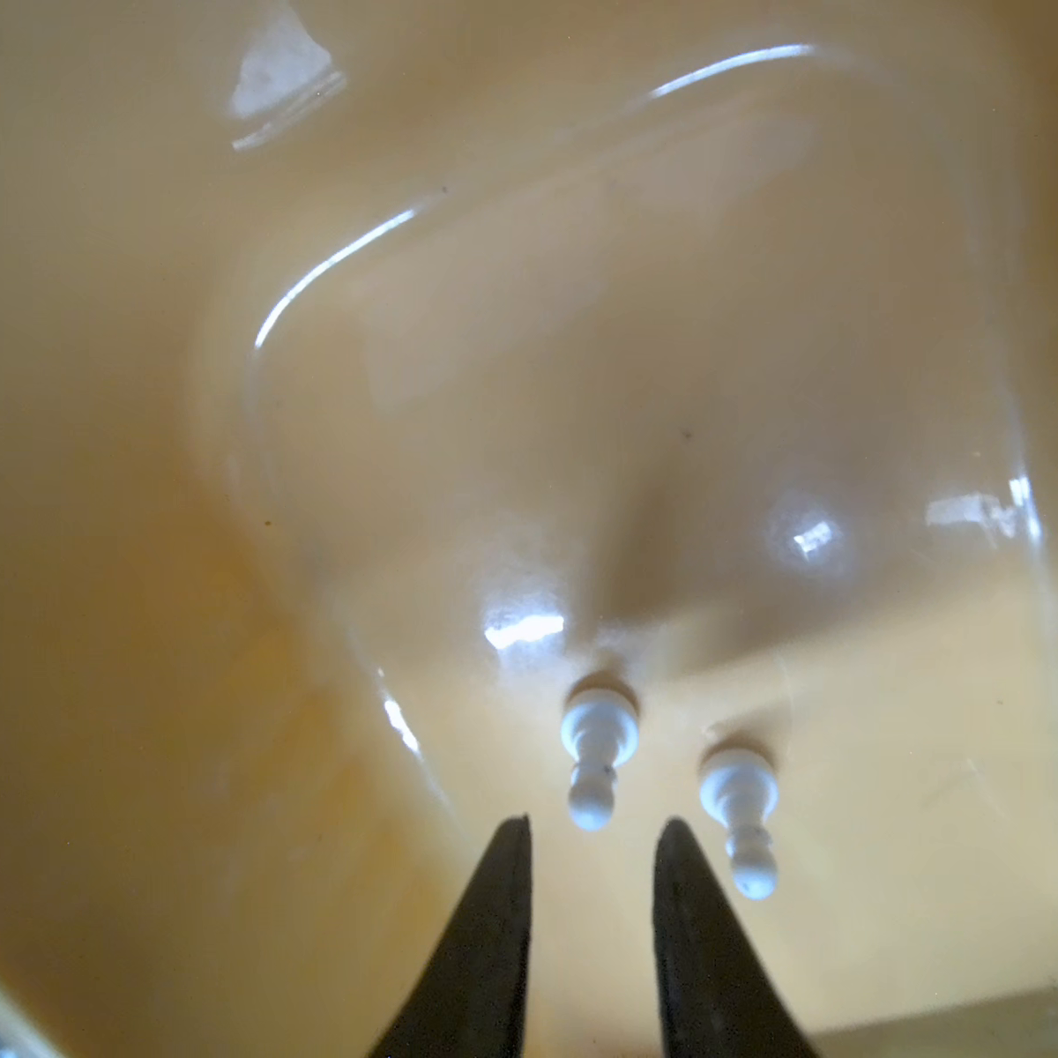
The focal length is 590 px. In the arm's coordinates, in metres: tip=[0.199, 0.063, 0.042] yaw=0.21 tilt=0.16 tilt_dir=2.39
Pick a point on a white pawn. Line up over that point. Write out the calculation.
White pawn: at (740, 784)
Going straight down, the gripper lands at: (596, 799)
Gap right in the picture ≈ 0.028 m
Gap up in the picture ≈ -0.007 m (measured in the arm's xy plane; from this camera angle, the point appears above the landing spot)
Picture right, in the arm's axes = (cos(yaw), sin(yaw)) = (cos(0.21), sin(0.21)) = (0.978, 0.208)
Picture up, in the arm's axes = (-sin(yaw), cos(yaw)) = (-0.208, 0.978)
Move = gap right × picture right + gap up × picture up = 0.028 × (0.978, 0.208) + (-0.007) × (-0.208, 0.978) = (0.029, -0.001) m
Goal = tip + move = (0.199, 0.063) + (0.029, -0.001) = (0.228, 0.062) m
Distance to move = √(0.029² + (-0.001)²) = 0.029 m
Already lined up (within 0.02 m)? 0.029 ≥ 0.02, so no
